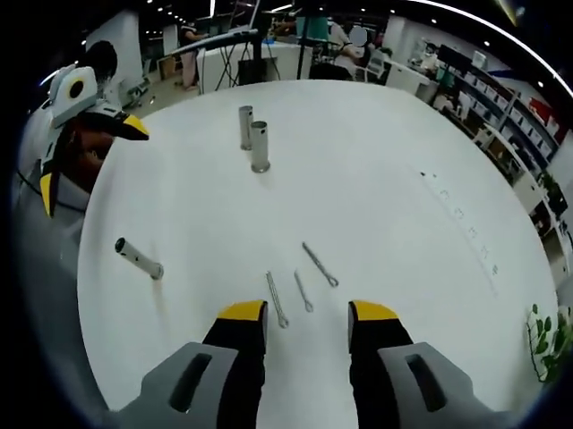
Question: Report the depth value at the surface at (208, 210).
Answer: approx. 0.196 m

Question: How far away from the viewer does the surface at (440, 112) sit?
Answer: approx. 2.570 m

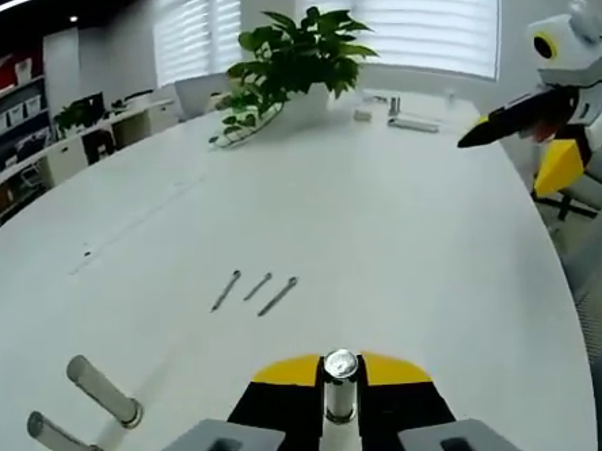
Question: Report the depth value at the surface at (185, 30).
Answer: approx. 2.803 m

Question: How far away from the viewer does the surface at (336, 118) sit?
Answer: approx. 0.878 m

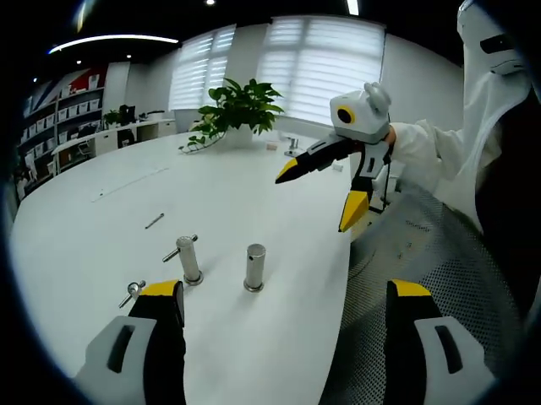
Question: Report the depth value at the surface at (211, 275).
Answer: approx. 0.209 m

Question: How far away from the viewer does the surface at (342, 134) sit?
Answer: approx. 0.241 m

